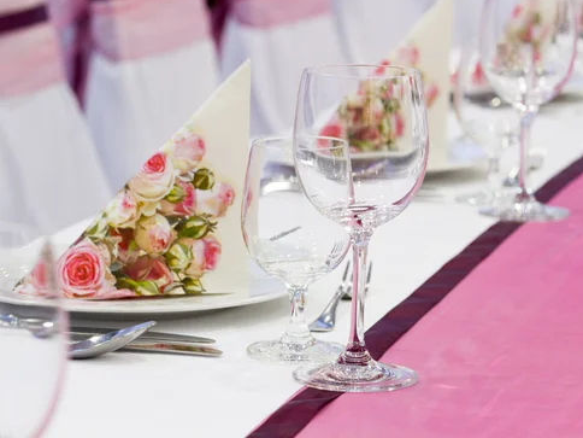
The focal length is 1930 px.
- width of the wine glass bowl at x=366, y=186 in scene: 7 cm
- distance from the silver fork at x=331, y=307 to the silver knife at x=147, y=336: 14 cm
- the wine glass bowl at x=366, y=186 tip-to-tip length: 20 cm
